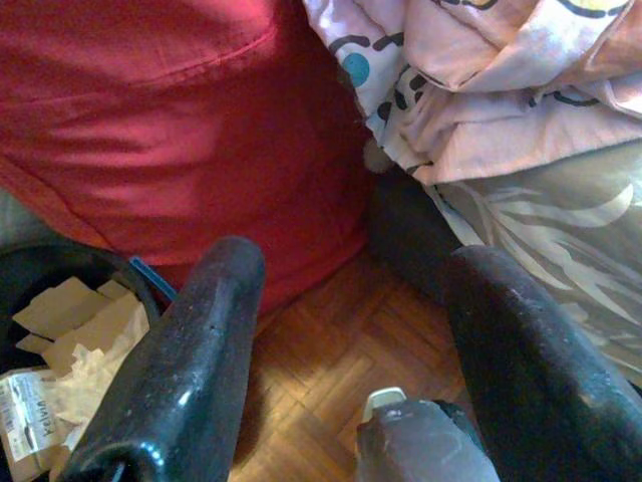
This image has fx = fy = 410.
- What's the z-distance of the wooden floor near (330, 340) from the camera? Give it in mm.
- 646 mm
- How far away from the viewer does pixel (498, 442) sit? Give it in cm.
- 7 cm
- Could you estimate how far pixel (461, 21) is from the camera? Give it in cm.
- 27 cm
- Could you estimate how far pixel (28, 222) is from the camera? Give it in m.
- 0.43 m
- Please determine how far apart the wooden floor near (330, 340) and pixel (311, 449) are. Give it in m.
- 0.16 m
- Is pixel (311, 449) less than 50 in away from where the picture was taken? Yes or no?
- Yes
